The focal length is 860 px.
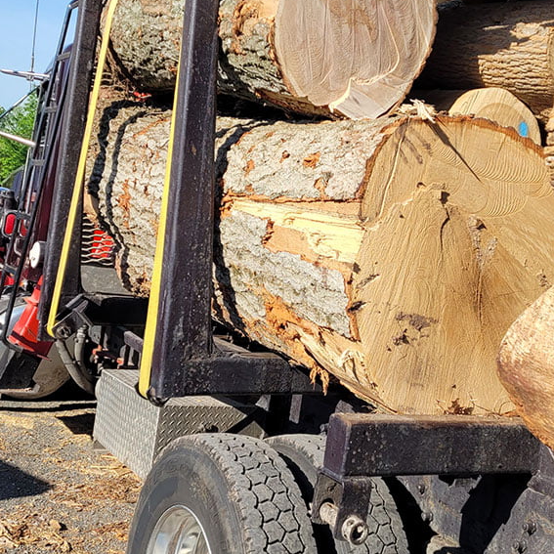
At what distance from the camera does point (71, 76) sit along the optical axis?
12.7ft

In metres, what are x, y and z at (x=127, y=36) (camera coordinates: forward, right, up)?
(3.82, -0.66, 1.07)

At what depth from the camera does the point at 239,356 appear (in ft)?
9.28

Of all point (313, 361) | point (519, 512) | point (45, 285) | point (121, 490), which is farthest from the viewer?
point (121, 490)

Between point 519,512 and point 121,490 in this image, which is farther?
point 121,490

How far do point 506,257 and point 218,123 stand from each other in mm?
1397

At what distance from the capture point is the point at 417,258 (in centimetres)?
225

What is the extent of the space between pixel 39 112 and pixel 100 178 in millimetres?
1389

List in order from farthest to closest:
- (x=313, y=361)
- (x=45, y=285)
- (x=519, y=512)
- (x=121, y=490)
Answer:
1. (x=121, y=490)
2. (x=45, y=285)
3. (x=313, y=361)
4. (x=519, y=512)

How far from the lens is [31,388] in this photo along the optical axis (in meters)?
5.97

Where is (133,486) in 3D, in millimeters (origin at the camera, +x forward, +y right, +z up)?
(5065, -821, -1200)

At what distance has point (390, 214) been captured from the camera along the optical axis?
2216mm

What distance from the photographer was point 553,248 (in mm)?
2439

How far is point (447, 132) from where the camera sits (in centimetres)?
232

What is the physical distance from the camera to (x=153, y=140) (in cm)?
353

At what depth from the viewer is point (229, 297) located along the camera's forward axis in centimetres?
296

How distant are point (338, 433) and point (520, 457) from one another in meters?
0.48

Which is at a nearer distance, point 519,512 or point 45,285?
point 519,512

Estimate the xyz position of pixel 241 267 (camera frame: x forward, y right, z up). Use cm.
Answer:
(278, -11, 3)

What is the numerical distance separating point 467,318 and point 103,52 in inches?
88.1

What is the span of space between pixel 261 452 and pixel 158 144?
1396 millimetres

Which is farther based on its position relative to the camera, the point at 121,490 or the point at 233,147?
the point at 121,490

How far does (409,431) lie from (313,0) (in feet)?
4.66
